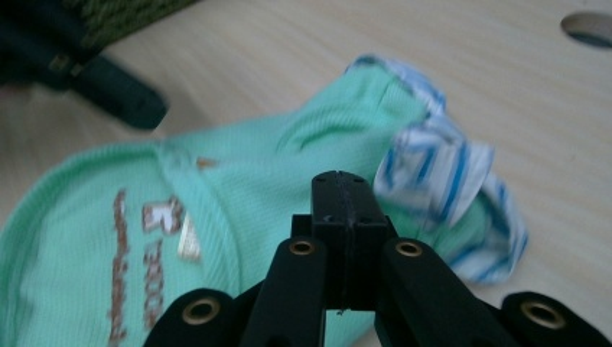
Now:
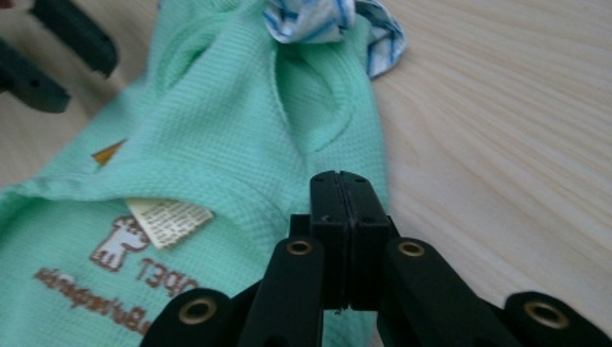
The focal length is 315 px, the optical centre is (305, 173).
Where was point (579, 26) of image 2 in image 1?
[565, 183]
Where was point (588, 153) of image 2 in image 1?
out of view
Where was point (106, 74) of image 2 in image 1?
moved
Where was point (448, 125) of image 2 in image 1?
hidden
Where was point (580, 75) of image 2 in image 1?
[568, 247]
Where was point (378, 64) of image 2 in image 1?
hidden
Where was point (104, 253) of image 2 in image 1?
moved
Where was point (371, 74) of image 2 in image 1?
hidden
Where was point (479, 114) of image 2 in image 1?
hidden
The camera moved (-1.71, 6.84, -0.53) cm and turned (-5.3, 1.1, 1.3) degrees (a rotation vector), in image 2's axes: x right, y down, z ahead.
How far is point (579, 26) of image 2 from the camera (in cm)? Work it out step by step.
In image 1: (565, 183)
Lens distortion: small
Corrected for the turn = (565, 183) rotated by (5.3, -1.1, -1.3) degrees = (555, 148)
Parallax in y = 148 - 26 = 122 px
Pixels from centre = 148 - 173 = -25 px
Depth = (focal length * move down - pixels from centre * move ahead) / parallax = (315 * 6.84 - (-25) * (-0.53)) / 122 = (2154.6 - 13.25) / 122 = 2141.35 / 122 = 17.6 cm
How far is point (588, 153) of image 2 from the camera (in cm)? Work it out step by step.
In image 1: out of view, so can't triangulate
Depth: about 13.9 cm
